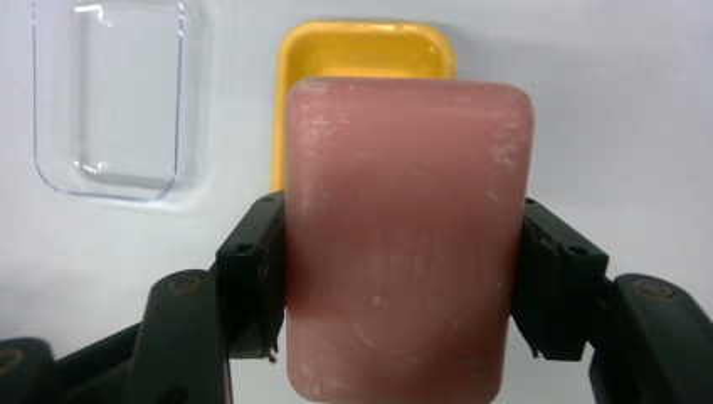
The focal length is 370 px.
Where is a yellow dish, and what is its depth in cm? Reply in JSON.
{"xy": [330, 47], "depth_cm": 19.9}
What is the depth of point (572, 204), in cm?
21.6
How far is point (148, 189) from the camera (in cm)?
25.1
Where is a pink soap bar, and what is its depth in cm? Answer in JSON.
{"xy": [409, 147], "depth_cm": 6.7}
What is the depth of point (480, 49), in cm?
21.3
